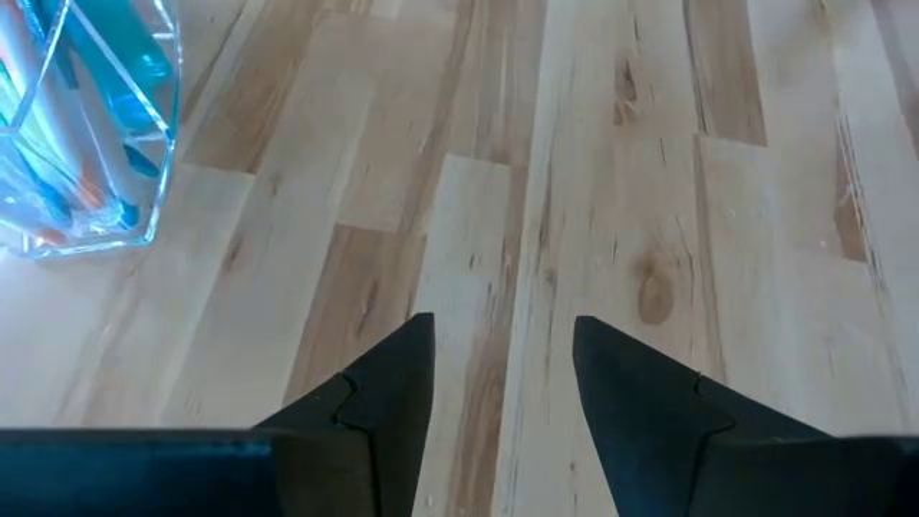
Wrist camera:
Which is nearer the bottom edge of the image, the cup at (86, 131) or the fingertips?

The fingertips

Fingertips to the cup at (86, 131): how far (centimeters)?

Approximately 18.5 centimeters

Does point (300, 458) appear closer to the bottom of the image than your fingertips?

Yes

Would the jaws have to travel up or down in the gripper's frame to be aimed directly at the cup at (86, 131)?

Up

